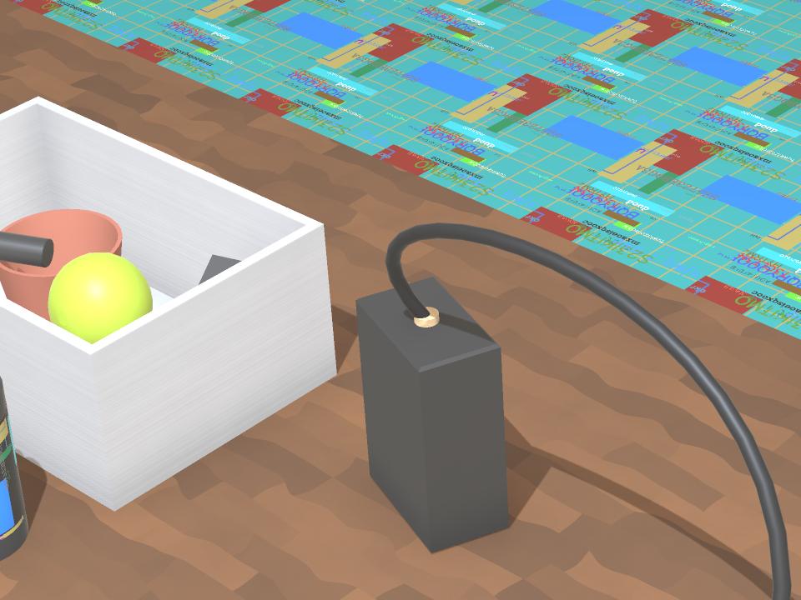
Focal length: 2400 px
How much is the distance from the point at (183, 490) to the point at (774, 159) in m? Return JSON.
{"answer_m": 1.74}
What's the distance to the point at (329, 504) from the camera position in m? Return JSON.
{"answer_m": 1.52}
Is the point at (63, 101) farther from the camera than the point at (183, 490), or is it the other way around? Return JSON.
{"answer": "point at (63, 101)"}
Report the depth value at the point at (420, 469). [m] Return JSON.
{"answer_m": 1.44}
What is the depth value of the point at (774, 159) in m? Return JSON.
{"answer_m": 3.14}
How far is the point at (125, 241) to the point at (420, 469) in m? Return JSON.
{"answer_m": 0.40}
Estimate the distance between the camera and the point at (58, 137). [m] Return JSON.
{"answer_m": 1.75}
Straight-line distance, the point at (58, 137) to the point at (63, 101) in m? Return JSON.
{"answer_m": 0.27}
